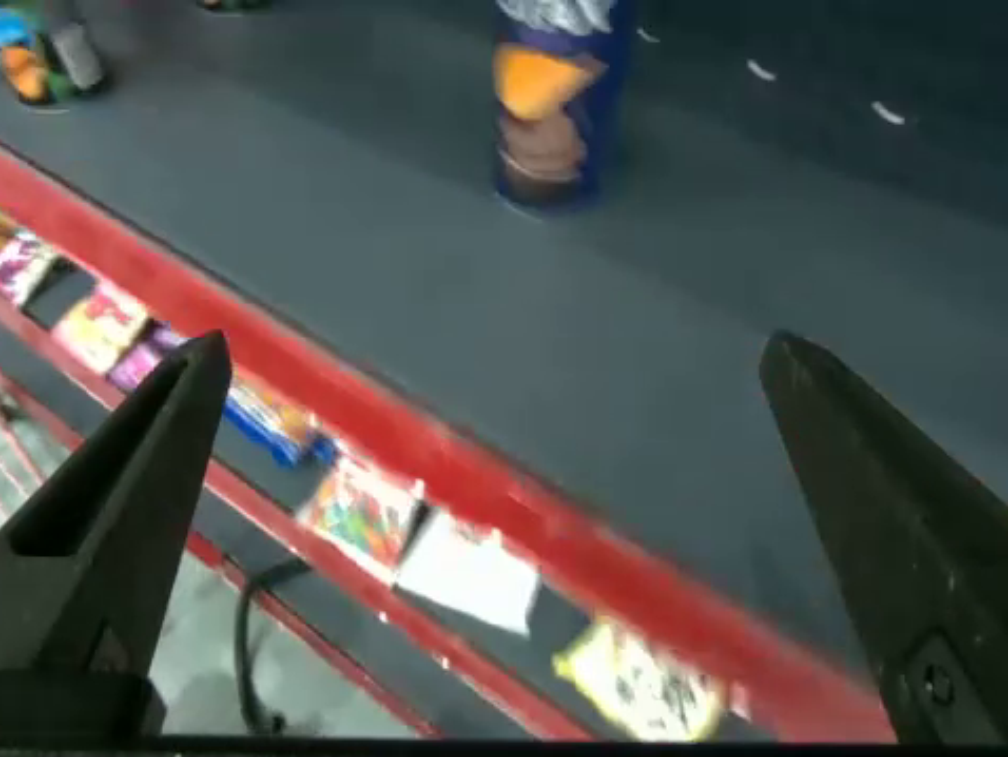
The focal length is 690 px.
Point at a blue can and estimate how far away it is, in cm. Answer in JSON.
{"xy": [564, 41], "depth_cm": 30.6}
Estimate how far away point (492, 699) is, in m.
0.674
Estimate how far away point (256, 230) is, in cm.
39.8
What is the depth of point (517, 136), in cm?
35.4
